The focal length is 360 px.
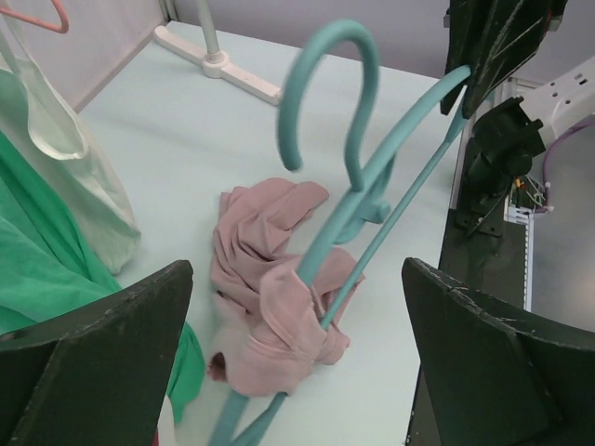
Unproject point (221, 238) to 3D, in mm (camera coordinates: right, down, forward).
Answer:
(-109, 17, 501)

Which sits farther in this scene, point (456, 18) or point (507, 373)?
point (456, 18)

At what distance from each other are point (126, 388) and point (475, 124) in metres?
0.55

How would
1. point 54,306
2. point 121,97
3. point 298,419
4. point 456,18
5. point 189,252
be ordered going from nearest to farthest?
point 456,18
point 54,306
point 298,419
point 189,252
point 121,97

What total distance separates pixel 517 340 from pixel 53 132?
0.42 m

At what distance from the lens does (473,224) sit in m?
0.56

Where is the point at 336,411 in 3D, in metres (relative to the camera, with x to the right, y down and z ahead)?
(0.042, 0.219, 0.428)

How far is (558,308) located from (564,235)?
0.13 m

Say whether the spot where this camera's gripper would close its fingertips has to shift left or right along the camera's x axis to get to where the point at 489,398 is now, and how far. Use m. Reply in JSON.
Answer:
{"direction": "right", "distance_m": 0.045}

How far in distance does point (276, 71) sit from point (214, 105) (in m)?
0.16

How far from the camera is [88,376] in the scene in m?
0.08

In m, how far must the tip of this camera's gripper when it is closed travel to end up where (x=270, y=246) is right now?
0.35

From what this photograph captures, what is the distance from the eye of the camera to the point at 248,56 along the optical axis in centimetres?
79.1

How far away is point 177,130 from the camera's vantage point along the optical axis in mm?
672

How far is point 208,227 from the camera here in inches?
22.09

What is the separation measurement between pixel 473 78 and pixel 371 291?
329 mm

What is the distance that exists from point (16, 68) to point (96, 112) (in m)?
0.42

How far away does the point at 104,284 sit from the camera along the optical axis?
46.1cm

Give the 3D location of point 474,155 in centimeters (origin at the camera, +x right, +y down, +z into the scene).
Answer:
(30.2, -12.2, 62.7)

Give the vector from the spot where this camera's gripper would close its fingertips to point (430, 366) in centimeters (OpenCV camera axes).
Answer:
(4.5, 2.9, -3.0)

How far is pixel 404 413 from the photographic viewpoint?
16.79 inches

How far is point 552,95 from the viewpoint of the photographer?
0.46m

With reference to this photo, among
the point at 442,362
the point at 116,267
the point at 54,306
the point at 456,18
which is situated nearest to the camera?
the point at 442,362

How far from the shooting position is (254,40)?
824 millimetres

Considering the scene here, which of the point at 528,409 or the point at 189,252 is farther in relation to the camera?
the point at 189,252

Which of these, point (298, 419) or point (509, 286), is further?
point (509, 286)

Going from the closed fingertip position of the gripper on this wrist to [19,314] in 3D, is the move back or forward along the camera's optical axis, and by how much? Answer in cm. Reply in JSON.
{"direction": "forward", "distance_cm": 17.2}
